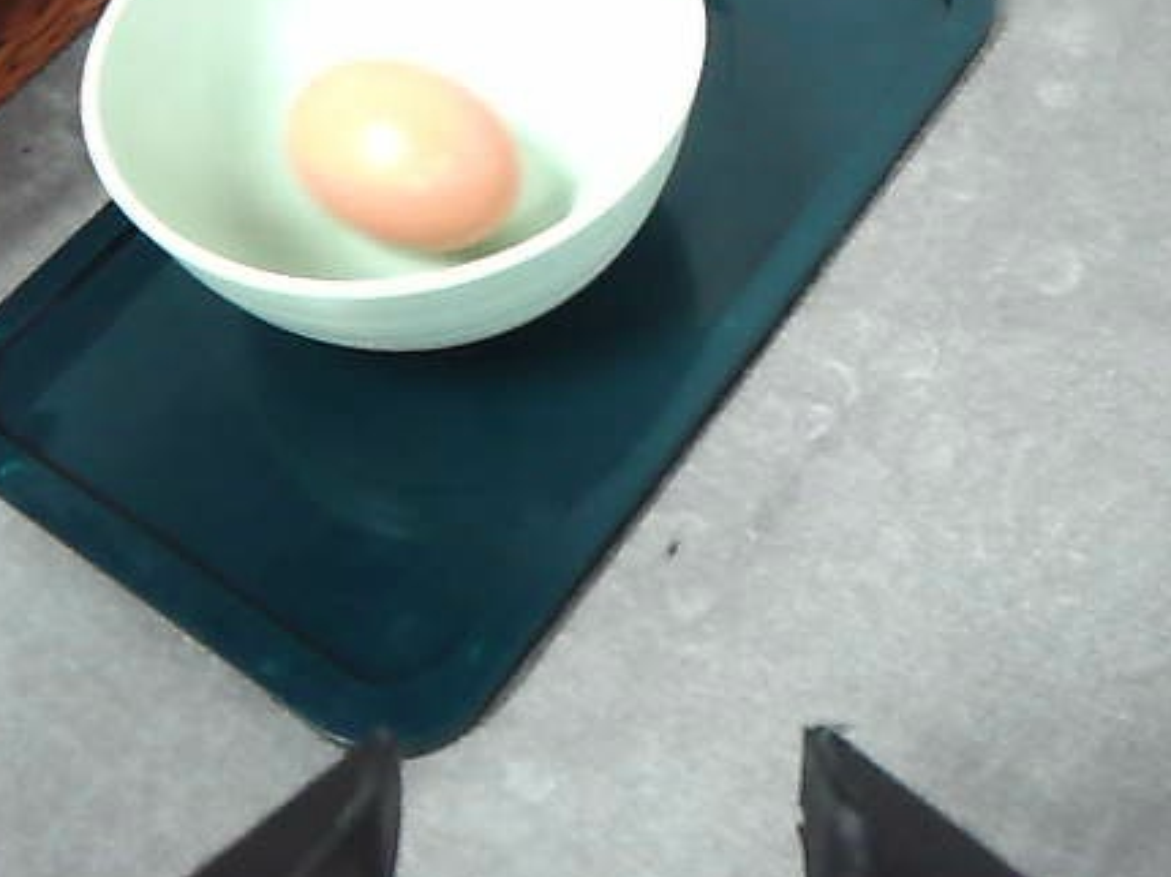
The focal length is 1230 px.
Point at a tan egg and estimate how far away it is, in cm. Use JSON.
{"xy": [398, 151], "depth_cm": 27.5}
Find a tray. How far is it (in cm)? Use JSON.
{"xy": [369, 527], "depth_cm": 27.6}
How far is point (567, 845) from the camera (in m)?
0.245
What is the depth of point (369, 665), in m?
0.261
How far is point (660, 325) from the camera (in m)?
0.295
